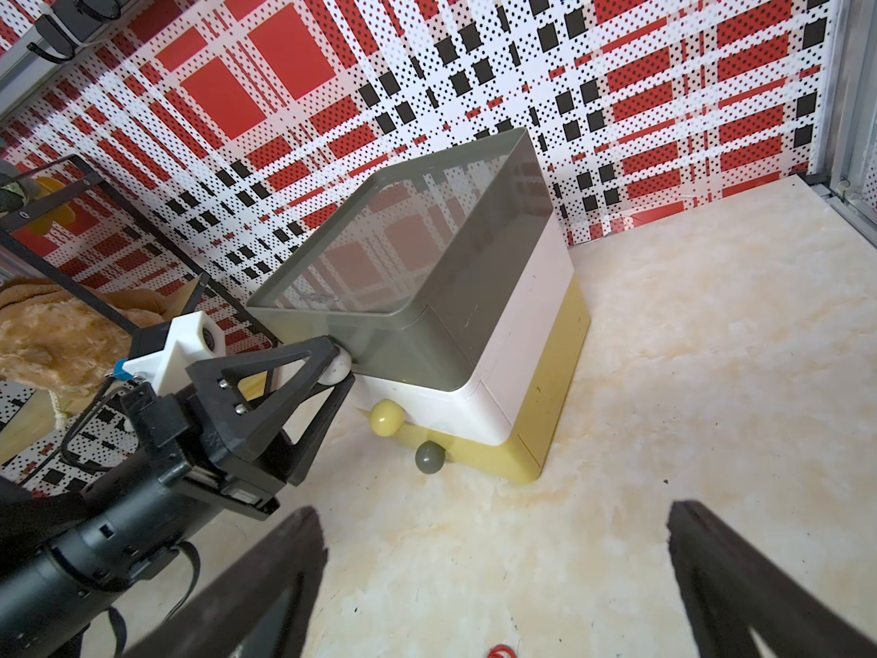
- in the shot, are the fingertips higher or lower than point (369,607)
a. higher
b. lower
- a
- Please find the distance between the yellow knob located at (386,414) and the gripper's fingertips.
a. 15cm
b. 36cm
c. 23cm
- c
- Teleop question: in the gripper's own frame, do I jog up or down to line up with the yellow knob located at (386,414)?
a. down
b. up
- a
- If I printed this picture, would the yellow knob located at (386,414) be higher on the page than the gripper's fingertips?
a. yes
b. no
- a
